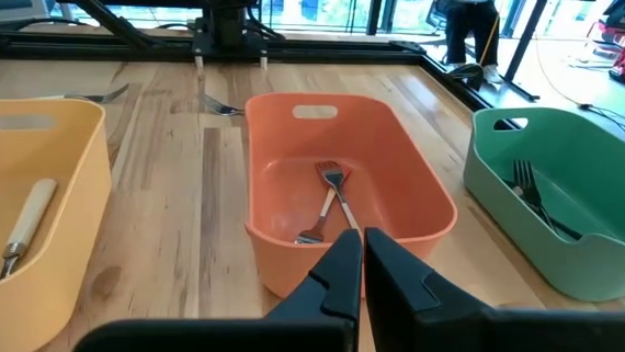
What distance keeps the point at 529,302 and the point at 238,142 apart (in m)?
0.337

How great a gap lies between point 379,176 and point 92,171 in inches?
9.96

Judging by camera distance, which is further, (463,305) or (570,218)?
(570,218)

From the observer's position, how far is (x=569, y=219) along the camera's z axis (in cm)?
36.0

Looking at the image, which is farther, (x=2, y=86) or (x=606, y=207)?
(x=2, y=86)

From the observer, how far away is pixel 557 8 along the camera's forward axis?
346.7cm

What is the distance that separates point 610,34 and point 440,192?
185.31 inches

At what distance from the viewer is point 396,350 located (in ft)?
0.225

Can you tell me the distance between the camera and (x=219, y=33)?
0.603 meters

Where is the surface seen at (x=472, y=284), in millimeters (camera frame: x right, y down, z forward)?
(133, 91, 289)

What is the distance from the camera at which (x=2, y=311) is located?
18.0 centimetres

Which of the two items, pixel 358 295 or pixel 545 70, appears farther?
pixel 545 70

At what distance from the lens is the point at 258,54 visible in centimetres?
62.1

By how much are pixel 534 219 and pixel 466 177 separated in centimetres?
10.0

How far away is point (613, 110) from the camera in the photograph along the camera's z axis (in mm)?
2774

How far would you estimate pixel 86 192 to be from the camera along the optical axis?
0.257 metres

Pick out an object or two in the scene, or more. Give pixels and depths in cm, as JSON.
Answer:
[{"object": "fork", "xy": [338, 199], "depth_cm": 35.3}]

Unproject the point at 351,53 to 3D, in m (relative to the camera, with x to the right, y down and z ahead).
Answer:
(0.075, -0.235, 0.684)
